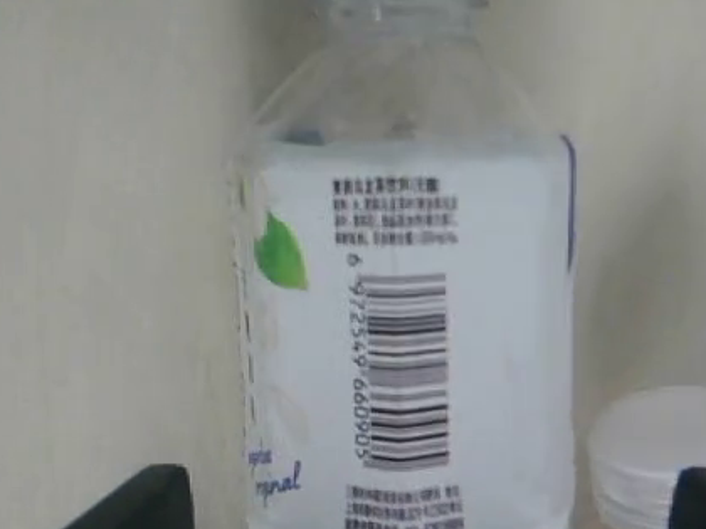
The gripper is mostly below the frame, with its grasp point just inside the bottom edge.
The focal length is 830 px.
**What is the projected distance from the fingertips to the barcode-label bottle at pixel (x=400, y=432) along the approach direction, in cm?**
1.4 cm

